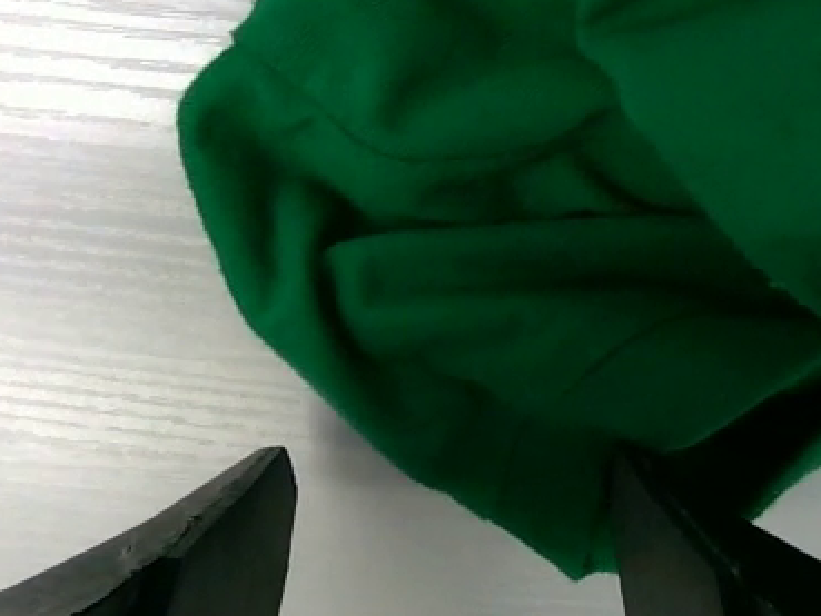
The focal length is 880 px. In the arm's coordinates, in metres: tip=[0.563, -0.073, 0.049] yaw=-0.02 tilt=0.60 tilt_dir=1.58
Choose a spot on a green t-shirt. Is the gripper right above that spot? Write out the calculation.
Green t-shirt: at (768, 96)
Spot straight below the gripper: (452, 460)
Gap right in the image ≈ 0.037 m
Gap up in the image ≈ 0.059 m
Image right, in the arm's axes = (cos(yaw), sin(yaw)) = (cos(-0.02), sin(-0.02)) = (1.000, -0.020)
Image up, in the arm's axes = (-sin(yaw), cos(yaw)) = (0.020, 1.000)
Move = gap right × image right + gap up × image up = 0.037 × (1.000, -0.020) + 0.059 × (0.020, 1.000) = (0.038, 0.058) m
New position = tip + move = (0.563, -0.073) + (0.038, 0.058) = (0.601, -0.015) m
Length of the move = √(0.038² + 0.058²) = 0.069 m
Lined up (within 0.02 m)? 0.069 ≥ 0.02, so no
